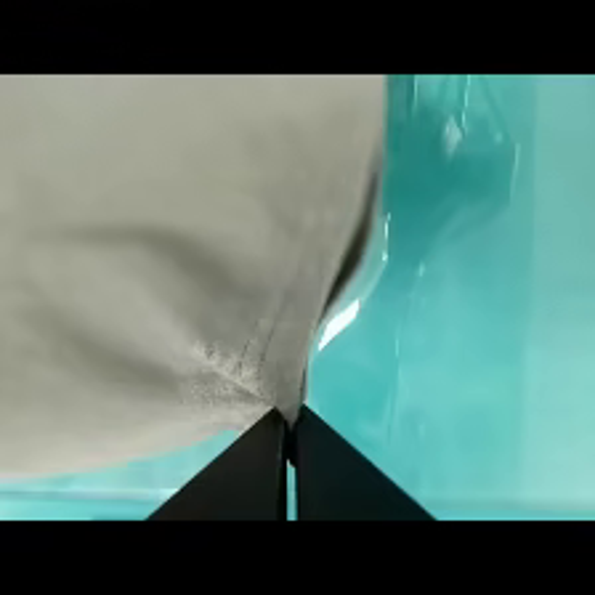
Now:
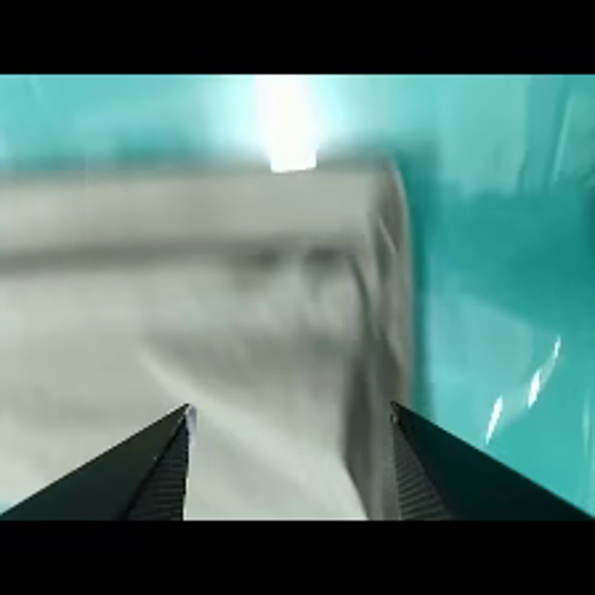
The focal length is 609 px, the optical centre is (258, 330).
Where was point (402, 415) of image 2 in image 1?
on the gripper
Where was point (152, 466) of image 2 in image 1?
on the gripper
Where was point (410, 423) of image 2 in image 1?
on the gripper
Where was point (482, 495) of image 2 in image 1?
on the gripper
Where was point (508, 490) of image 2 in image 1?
on the gripper
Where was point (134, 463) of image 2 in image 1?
on the gripper
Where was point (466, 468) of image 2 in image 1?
on the gripper
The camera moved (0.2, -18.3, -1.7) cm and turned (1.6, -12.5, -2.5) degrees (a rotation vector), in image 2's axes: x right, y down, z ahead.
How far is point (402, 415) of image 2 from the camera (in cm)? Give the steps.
Match in image 1: it moves with the camera, so can't triangulate
Estimated depth ≈ 15.5 cm
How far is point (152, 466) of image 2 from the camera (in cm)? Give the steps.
Match in image 1: it moves with the camera, so can't triangulate
Estimated depth ≈ 13.1 cm
